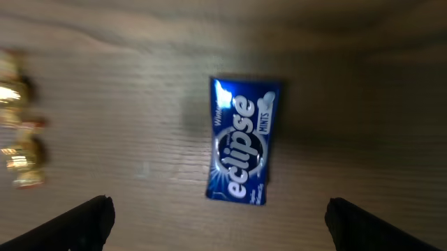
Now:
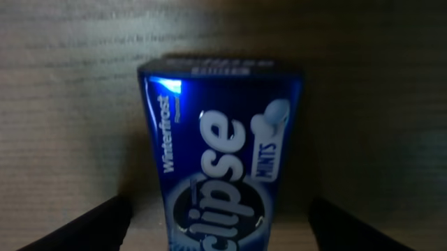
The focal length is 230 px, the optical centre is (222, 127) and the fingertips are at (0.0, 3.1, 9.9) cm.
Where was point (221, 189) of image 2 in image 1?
[242, 137]
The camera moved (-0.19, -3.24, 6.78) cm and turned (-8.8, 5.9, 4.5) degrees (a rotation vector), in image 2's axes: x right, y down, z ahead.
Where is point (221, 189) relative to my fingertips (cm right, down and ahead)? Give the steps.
Same point in image 1: (242, 137)
Lens distortion: small
With the camera's turn undone = (242, 137) rotated by (8.8, -5.9, -4.5) degrees = (218, 101)
Disparity in y = 101 - 189 = -88 px
Pixels from centre = 101 - 127 = -26 px
Depth = (focal length * move down - pixels from centre * move ahead) / disparity = (230 * (-3.24) - (-26) * 6.78) / (-88) = (-745.2 - (-176.28)) / (-88) = -568.92 / (-88) = 6.5 cm
Right of the camera = (x - centre x) * depth / focal length = (221 - 222) * 6.5 / 230 = 0.0 cm
Down from the camera = (y - centre y) * depth / focal length = (189 - 127) * 6.5 / 230 = 1.8 cm
Offset = (right, down, depth) - fingertips = (0.0, 1.8, 6.5) - (0.0, 3.1, 9.9) = (0.0, -1.3, -3.4) cm
Between the fingers? no
